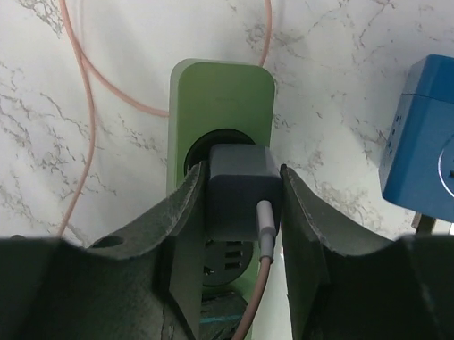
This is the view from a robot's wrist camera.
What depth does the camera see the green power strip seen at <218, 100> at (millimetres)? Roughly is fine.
157 mm
